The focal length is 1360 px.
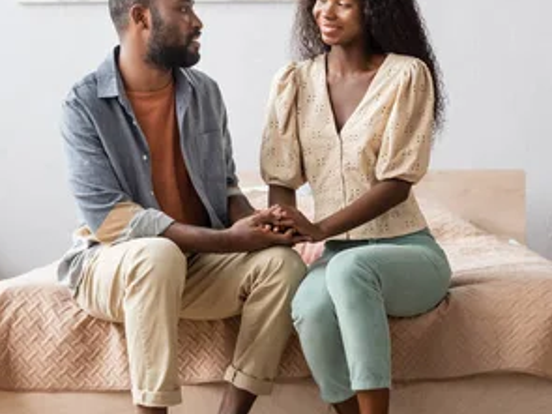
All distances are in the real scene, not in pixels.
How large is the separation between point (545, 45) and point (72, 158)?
89.6 inches

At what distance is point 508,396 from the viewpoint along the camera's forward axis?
2.80m

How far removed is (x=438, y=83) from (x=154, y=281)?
0.84 m

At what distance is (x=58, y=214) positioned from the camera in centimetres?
456

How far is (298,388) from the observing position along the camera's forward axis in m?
2.82

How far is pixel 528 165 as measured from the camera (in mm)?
4546

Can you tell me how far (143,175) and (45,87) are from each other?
6.31 feet

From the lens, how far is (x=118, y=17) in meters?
2.75

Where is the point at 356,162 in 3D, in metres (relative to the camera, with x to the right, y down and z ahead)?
(0.16, -0.09, 2.73)

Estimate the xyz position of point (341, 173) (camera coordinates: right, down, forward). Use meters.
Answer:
(0.13, -0.07, 2.75)

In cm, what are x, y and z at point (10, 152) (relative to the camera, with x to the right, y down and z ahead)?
(-89, -18, 455)

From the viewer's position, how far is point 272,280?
2647 mm

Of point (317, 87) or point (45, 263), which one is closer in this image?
point (317, 87)

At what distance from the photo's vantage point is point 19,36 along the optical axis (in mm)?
4529

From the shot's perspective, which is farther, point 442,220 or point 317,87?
point 442,220

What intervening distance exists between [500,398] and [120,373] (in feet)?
2.54

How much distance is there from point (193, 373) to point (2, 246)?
1927mm

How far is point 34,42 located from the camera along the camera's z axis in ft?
14.9

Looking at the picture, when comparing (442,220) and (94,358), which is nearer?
(94,358)

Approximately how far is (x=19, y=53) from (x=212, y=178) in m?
1.95

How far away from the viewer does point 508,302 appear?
2779 millimetres
